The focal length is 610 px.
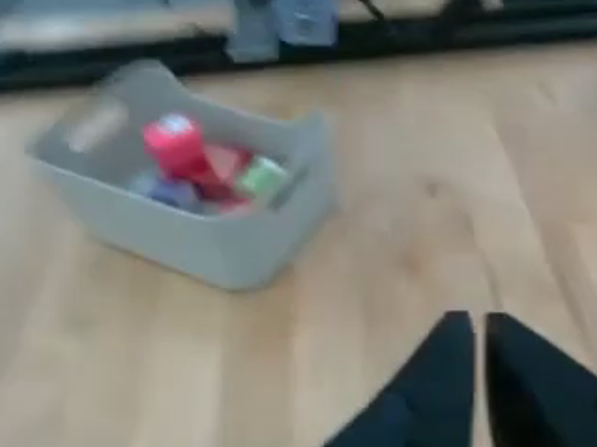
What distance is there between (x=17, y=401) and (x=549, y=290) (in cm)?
35.8

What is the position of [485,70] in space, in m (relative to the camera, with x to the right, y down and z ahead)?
(0.200, -0.165, 0.627)

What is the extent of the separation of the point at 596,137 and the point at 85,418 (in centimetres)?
46.4

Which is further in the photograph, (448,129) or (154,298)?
(448,129)

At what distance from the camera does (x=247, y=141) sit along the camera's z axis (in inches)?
20.78

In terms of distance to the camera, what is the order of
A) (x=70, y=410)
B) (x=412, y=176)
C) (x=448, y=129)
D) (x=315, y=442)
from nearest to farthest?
(x=315, y=442), (x=70, y=410), (x=412, y=176), (x=448, y=129)

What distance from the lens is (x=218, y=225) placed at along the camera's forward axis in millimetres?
396

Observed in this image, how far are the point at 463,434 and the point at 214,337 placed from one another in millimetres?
380

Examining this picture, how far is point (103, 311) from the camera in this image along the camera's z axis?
467mm

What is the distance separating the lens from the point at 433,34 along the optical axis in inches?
25.87

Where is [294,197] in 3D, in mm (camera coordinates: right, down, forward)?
(-1, -19, 444)

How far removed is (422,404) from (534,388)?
0.015 m

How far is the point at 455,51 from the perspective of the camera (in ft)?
2.164

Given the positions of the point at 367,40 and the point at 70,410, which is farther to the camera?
the point at 367,40

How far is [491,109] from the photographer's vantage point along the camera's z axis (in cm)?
57.5

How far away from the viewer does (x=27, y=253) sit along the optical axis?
524 mm

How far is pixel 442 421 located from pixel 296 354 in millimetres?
351

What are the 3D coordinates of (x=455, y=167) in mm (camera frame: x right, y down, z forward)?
(138, -50, 519)

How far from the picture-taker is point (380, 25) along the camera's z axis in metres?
0.681

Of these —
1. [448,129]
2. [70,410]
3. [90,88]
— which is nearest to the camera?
[70,410]

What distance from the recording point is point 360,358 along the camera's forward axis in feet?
1.303

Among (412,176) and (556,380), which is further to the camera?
(412,176)

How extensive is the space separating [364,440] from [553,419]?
2.1 cm
